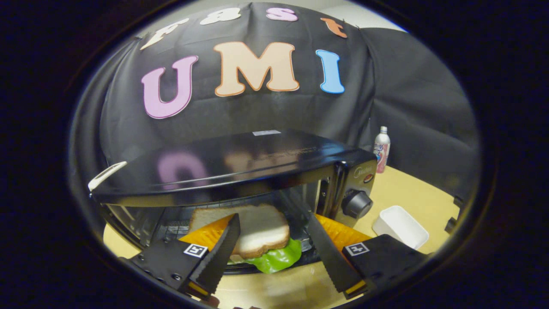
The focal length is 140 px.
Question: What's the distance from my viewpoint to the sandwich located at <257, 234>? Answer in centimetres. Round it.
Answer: 12 cm.

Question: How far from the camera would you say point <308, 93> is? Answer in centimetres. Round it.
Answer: 58 cm.

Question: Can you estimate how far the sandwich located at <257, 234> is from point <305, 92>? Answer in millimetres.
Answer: 647 mm.

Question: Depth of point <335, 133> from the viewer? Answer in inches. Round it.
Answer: 28 in.

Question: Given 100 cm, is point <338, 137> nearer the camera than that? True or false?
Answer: True.

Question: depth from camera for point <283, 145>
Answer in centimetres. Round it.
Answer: 16 cm.

